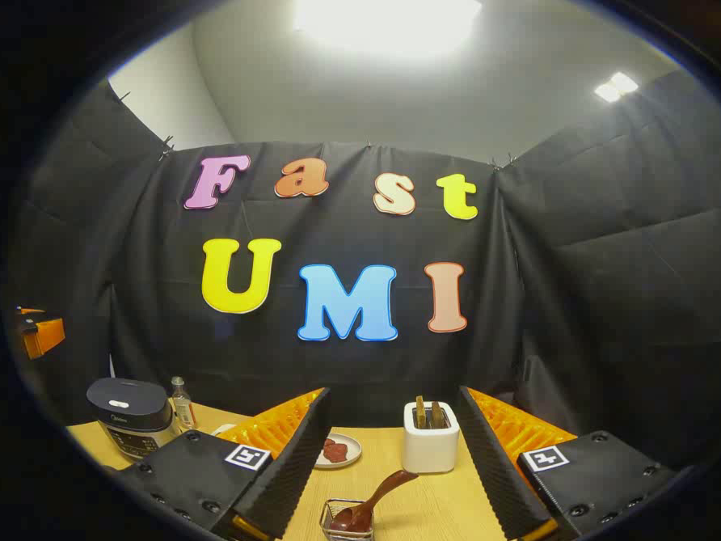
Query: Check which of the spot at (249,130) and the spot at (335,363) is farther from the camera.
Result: The spot at (249,130).
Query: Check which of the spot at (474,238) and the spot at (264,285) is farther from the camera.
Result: The spot at (474,238).
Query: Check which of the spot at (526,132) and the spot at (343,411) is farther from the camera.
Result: The spot at (526,132).
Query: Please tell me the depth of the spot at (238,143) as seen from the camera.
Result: 114 centimetres.
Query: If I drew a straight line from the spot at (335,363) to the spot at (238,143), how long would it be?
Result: 135 centimetres.
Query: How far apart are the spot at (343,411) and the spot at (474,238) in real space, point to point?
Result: 103 centimetres.
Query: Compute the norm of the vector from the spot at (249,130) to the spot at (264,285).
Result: 272 centimetres.
